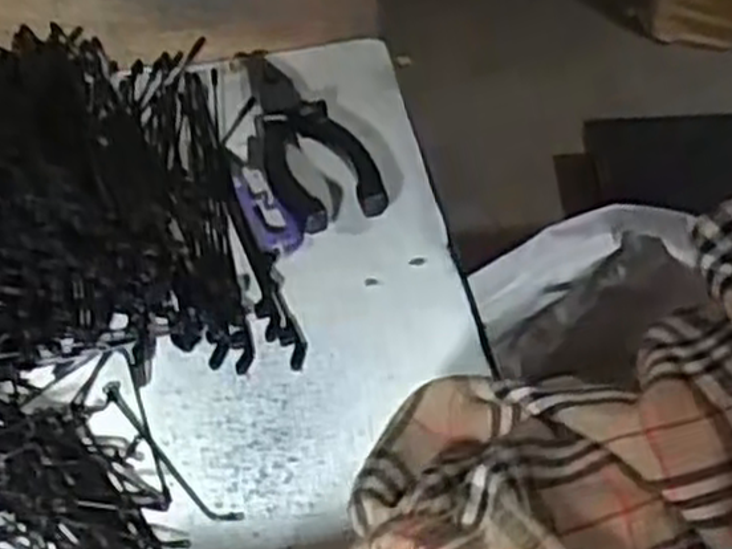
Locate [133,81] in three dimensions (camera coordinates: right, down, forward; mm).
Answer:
(-136, -113, 568)

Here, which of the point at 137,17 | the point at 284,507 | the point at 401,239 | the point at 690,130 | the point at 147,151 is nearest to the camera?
the point at 284,507

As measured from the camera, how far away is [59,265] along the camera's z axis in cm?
38.6

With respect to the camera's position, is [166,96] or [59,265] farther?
[166,96]

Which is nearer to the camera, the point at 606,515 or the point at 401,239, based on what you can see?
the point at 606,515

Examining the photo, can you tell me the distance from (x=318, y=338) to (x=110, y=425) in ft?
0.30

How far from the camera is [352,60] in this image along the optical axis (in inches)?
23.03

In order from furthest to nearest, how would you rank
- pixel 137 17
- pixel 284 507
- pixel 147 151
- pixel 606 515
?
pixel 137 17 → pixel 147 151 → pixel 284 507 → pixel 606 515

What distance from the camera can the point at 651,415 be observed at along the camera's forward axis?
0.27m

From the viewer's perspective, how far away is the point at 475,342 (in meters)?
0.40

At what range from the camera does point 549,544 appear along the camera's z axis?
0.24m

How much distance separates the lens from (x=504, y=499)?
247 mm

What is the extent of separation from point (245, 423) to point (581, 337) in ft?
1.92

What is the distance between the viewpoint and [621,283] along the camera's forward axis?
2.870 ft

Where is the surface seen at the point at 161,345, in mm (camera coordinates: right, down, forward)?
(-87, 30, 410)

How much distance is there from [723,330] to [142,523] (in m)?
0.21

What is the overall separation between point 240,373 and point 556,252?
480 millimetres

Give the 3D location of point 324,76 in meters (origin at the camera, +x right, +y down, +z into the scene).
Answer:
(-0.025, -0.117, 0.576)

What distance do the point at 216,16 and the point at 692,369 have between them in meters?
0.39

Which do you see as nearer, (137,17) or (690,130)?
(137,17)

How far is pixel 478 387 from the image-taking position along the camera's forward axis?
0.30 metres

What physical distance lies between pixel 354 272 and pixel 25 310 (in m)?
0.14

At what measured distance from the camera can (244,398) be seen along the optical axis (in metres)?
0.39
